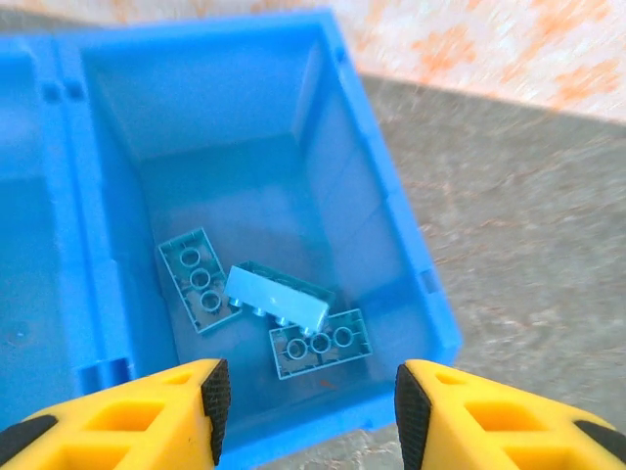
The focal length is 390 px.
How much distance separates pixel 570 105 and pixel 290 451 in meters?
0.417

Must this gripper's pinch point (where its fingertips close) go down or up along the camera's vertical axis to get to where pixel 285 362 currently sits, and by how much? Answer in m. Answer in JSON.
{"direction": "down", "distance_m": 0.049}

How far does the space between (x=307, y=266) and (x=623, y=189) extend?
0.330 meters

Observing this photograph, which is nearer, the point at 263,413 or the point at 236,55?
the point at 236,55

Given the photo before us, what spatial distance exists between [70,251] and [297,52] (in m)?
0.167

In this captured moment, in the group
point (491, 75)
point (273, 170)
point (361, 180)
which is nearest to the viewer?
point (361, 180)

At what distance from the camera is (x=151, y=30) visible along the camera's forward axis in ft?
0.668

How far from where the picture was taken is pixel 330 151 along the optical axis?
253mm

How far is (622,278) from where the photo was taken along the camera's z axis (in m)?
0.342

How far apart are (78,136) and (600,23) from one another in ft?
1.256

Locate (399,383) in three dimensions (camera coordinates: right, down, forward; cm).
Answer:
(2.2, 3.5, 9.1)

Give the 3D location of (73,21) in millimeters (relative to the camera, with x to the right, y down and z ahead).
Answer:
(-209, -192, 340)

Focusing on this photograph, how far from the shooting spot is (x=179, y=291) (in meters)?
0.254

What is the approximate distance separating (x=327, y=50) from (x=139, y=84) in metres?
0.112

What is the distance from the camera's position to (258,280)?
234 mm

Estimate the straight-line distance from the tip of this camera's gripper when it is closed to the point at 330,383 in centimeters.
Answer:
18.5

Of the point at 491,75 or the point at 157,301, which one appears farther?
the point at 491,75

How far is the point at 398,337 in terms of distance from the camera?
0.217 meters

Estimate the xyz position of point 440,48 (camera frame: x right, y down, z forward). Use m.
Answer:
(0.118, -0.167, 0.341)

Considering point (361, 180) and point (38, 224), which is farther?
point (38, 224)

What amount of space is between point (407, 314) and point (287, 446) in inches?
3.73

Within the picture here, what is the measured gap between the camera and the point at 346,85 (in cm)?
21.6

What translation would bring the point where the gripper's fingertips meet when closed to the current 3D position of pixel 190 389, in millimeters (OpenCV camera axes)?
(-24, -6, -21)

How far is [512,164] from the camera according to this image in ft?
1.186

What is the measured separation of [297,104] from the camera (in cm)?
27.9

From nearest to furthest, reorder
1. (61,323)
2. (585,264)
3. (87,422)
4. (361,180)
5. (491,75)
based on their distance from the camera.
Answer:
(87,422), (361,180), (61,323), (585,264), (491,75)

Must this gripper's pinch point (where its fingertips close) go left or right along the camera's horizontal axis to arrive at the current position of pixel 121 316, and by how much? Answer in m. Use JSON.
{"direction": "left", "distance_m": 0.078}
